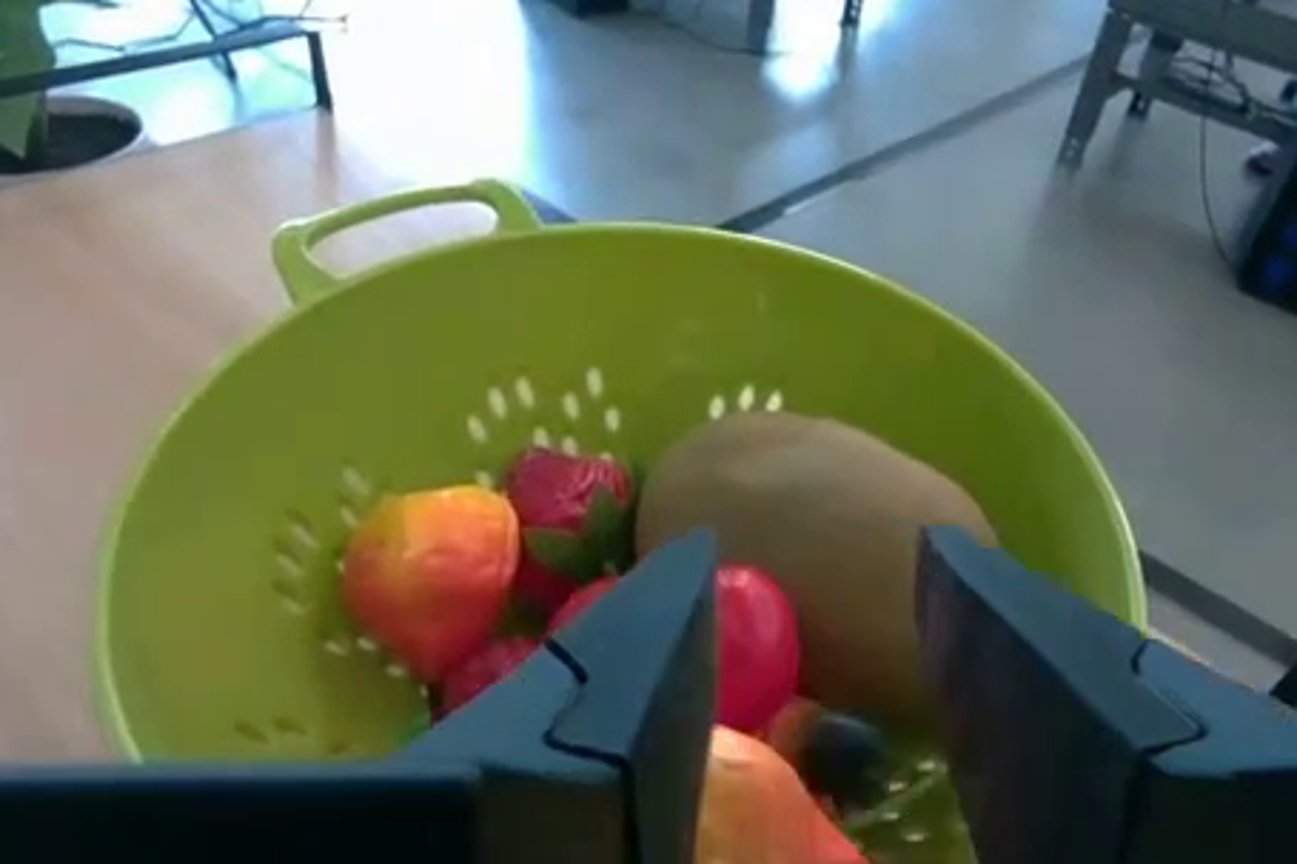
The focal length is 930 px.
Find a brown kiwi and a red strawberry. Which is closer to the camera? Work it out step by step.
Brown kiwi: pixel (819, 503), depth ≈ 15.2 cm
Red strawberry: pixel (560, 480), depth ≈ 18.2 cm
Compare the depths: 15.2 < 18.2
Answer: brown kiwi
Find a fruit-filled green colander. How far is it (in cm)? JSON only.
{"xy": [577, 337], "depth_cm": 20.2}
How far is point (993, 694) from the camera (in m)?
0.08
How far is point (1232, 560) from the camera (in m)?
1.67
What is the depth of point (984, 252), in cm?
237.6
